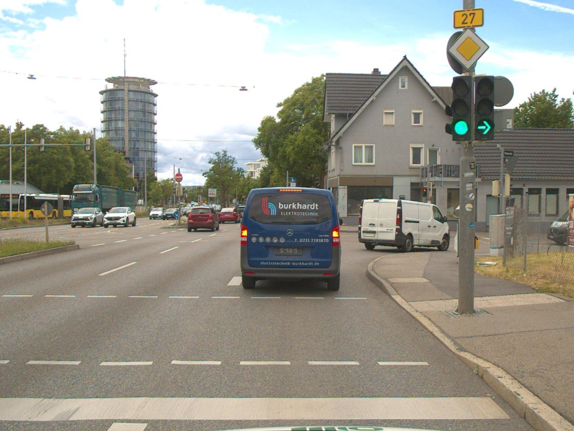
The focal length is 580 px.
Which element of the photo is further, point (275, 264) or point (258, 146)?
point (258, 146)

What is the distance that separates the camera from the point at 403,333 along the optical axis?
740cm

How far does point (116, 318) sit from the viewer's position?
26.7 ft

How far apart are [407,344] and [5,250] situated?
1320 cm

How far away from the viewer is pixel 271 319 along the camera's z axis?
812 cm

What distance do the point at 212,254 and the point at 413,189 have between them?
91.8 feet

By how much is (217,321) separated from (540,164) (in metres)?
37.9

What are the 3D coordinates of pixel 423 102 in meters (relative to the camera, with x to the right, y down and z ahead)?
(10.28, -8.12, 43.41)

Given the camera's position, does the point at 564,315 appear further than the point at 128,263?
No

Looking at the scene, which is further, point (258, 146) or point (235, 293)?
point (258, 146)

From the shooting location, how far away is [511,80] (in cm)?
813

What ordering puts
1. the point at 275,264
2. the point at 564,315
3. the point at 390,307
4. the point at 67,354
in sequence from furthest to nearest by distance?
the point at 275,264 > the point at 390,307 > the point at 564,315 > the point at 67,354

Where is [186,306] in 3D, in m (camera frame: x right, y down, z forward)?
(-1.58, 1.37, 9.21)

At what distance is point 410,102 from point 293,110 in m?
19.9

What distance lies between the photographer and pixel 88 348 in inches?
254

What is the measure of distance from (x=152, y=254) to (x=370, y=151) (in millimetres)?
27896

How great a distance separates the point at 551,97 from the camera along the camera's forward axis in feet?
160

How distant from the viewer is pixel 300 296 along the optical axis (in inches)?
408

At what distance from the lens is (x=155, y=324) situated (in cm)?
777

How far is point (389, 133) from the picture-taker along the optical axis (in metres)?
43.5

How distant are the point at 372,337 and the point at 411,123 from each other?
3816 centimetres

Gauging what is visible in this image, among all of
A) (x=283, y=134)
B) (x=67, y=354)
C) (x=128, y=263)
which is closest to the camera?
(x=67, y=354)

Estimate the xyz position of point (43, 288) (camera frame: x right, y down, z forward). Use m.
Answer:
(-4.61, 1.31, 11.13)
